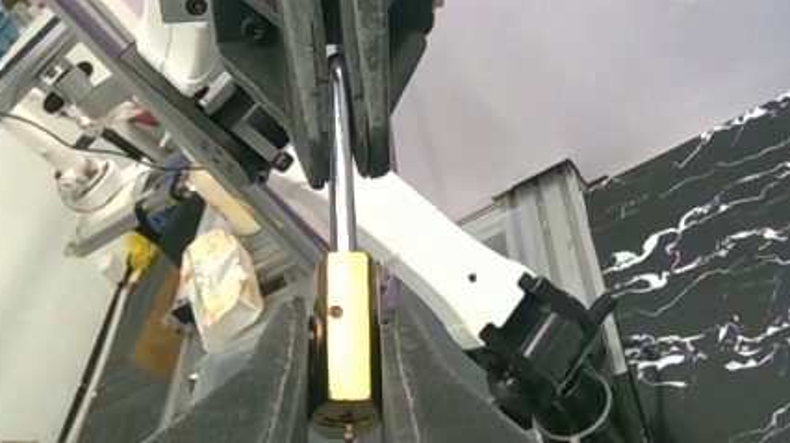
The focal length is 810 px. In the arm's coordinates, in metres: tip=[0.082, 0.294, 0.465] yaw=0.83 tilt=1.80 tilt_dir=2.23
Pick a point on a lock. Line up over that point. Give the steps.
Lock: pixel (345, 327)
Going straight down, the gripper lands: below the picture
Offset right in the picture ≈ 0.011 m
Offset up in the picture ≈ -0.017 m (as if seen from straight overhead; perspective puts the point's pixel above the landing spot)
Picture right, in the arm's axes = (cos(yaw), sin(yaw)) = (cos(0.83), sin(0.83)) = (0.675, 0.738)
Picture up, in the arm's axes = (-sin(yaw), cos(yaw)) = (-0.738, 0.675)
Move = offset right × picture right + offset up × picture up = 0.011 × (0.675, 0.738) + (-0.017) × (-0.738, 0.675) = (0.020, -0.003) m
Goal = tip + move = (0.082, 0.294) + (0.020, -0.003) = (0.102, 0.291) m
Length of the move = √(0.020² + (-0.003)²) = 0.02022 m
Lined up to begin with (within 0.02 m)? 0.02022 ≥ 0.02, so no
